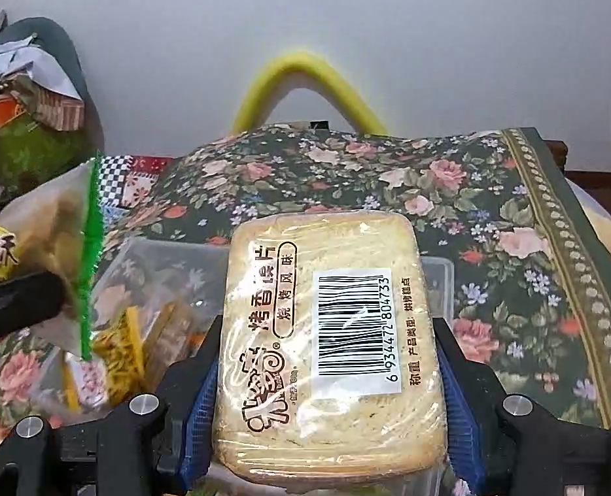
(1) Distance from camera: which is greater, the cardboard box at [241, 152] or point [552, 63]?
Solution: I can't spot any cardboard box.
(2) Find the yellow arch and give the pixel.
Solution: [296, 63]
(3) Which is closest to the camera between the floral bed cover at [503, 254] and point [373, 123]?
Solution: The floral bed cover at [503, 254].
